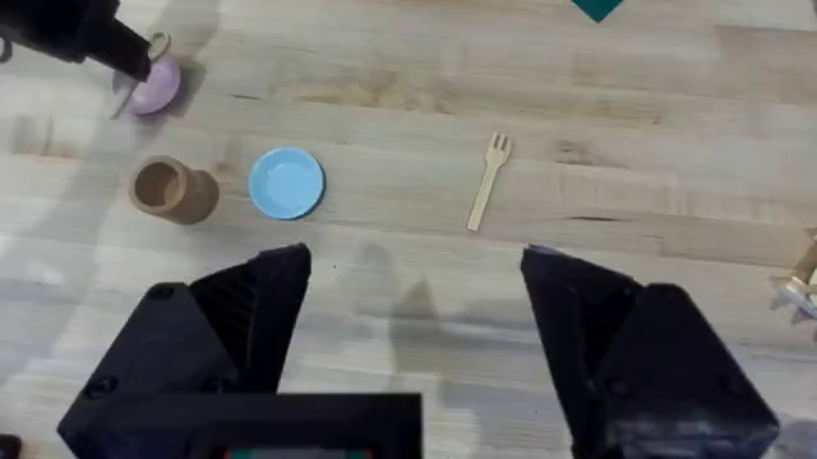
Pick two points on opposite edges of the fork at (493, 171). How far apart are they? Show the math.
Physical size ≈ 11.0 cm
Edges: (478, 230), (503, 134)
Apparent size = √((503 − 478)² + (230 − 134)²) = 99 px
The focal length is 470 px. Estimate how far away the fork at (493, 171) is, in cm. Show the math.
Depth = focal length × physical size / apparent size = 470 × 11.0 / 99 = 52.2 cm
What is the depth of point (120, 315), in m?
0.48
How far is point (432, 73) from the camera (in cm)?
52.3
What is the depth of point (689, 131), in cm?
50.4
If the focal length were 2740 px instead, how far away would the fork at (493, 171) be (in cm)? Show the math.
Depth = focal length × physical size / apparent size = 2740 × 11.0 / 99 = 304.4 cm
